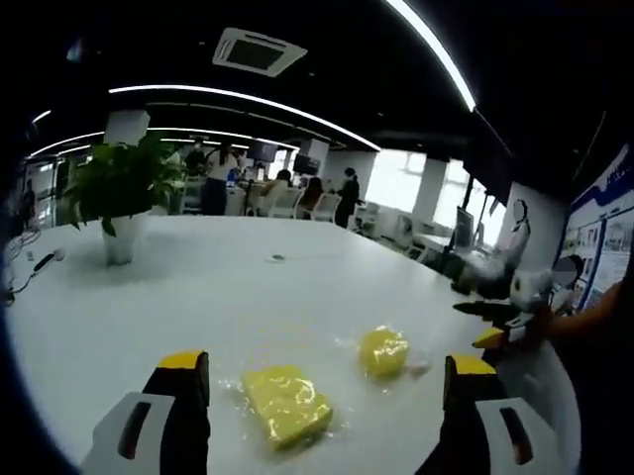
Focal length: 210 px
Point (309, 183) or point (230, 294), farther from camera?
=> Point (309, 183)
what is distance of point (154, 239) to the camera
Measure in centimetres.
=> ~50.1 cm
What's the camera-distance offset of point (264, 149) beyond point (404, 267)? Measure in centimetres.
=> ~219.1 cm
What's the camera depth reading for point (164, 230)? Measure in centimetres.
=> ~59.6 cm
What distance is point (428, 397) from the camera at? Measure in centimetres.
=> ~24.2 cm
